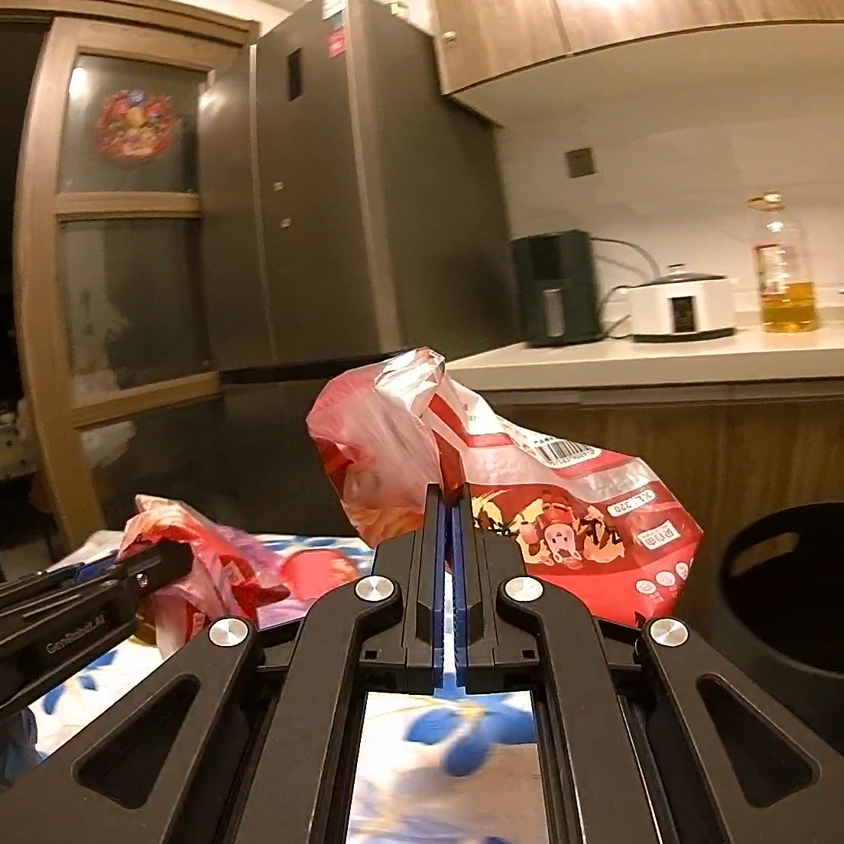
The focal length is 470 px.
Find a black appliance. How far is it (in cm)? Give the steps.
Pixel: (556, 271)
Opposite edges: (519, 294), (597, 284)
Size in pixels = sqrt((597 - 519)**2 + (294 - 284)**2) = 79 px
Physical size ~ 21.0 cm
Distance from the camera = focal length * physical size / size in pixels = 470 * 21.0 / 79 = 124.9 cm
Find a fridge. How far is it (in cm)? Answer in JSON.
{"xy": [356, 226], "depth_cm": 91.0}
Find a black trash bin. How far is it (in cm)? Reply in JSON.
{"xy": [815, 616], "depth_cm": 29.0}
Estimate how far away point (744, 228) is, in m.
1.06
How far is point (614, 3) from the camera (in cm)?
79.7
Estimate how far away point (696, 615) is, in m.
0.80
